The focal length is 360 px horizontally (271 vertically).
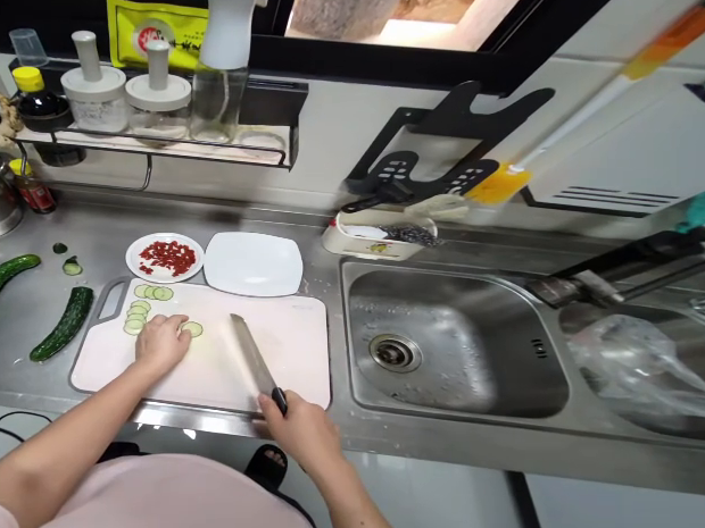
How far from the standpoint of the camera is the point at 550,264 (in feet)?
3.129

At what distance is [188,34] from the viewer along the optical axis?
0.413 m

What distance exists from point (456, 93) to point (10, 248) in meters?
0.826

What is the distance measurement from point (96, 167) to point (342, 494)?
2.401 ft

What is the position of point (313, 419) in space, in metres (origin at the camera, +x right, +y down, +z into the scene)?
(-0.040, 0.241, 0.436)

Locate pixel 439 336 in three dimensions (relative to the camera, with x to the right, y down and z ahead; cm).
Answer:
(17.9, 22.3, 99.1)

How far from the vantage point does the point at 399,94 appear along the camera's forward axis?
0.560m

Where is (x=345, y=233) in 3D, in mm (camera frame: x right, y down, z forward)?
(-15, -73, 719)

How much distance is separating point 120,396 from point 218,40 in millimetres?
515

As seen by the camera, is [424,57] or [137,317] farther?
[424,57]

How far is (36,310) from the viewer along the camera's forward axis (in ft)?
1.496

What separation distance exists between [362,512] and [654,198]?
74.2 cm

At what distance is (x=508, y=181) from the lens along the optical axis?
72.2 cm

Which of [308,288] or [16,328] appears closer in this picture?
[16,328]

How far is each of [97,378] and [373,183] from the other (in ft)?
1.920

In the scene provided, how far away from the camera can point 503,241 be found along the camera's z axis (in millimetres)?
936

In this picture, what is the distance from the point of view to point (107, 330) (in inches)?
18.77

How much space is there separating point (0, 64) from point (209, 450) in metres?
1.466

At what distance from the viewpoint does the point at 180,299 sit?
0.566 meters

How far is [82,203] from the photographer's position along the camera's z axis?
2.097ft
